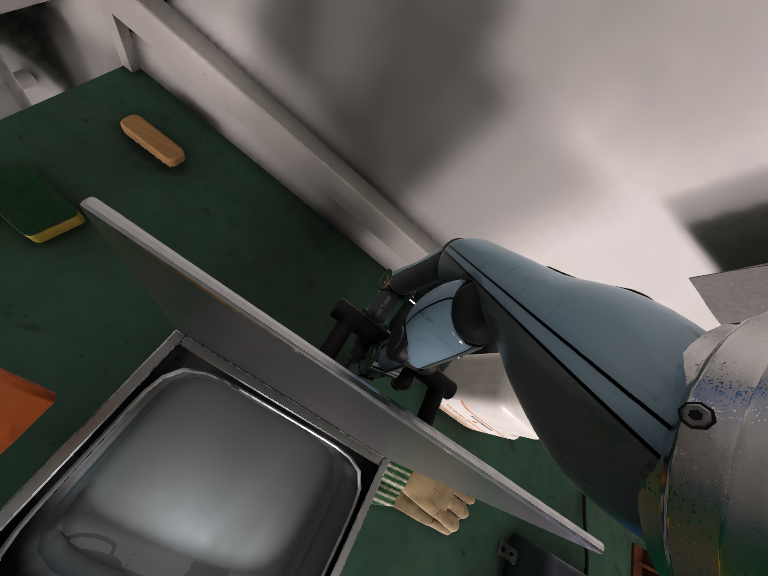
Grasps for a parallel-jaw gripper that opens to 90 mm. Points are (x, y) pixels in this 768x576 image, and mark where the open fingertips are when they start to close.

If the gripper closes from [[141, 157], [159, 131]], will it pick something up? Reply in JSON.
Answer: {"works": true}

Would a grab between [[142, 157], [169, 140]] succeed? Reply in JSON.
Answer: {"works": true}

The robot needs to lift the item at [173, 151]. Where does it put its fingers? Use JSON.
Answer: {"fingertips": [[140, 164], [168, 132]]}

